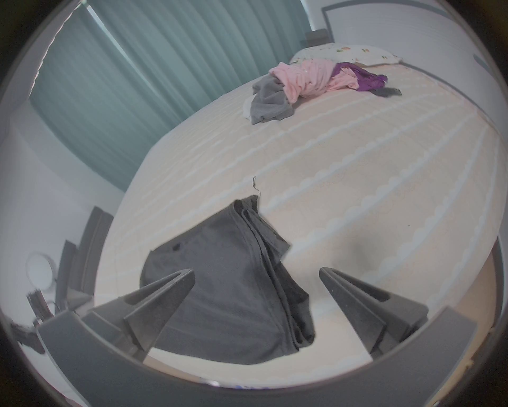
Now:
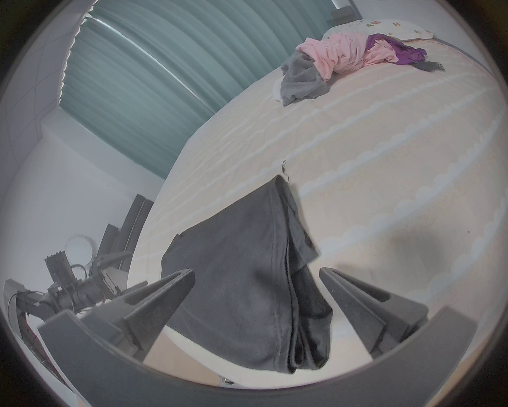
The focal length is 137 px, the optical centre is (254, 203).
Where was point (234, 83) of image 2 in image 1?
[201, 91]
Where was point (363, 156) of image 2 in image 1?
[320, 174]
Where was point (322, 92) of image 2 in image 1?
[287, 114]
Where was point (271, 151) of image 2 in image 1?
[242, 167]
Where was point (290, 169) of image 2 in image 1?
[259, 184]
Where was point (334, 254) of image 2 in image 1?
[302, 251]
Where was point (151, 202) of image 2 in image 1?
[110, 215]
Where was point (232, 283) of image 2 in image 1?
[218, 288]
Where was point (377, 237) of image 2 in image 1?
[333, 235]
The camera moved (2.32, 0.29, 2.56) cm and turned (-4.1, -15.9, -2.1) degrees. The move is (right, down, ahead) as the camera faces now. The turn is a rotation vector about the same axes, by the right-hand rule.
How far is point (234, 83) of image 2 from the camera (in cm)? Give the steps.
Same point in image 1: (201, 91)
Lens distortion: too large to triangulate
Depth by eye ≈ 110.6 cm
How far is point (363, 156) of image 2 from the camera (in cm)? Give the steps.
Same point in image 1: (320, 174)
Lens distortion: too large to triangulate
Depth by eye ≈ 13.4 cm
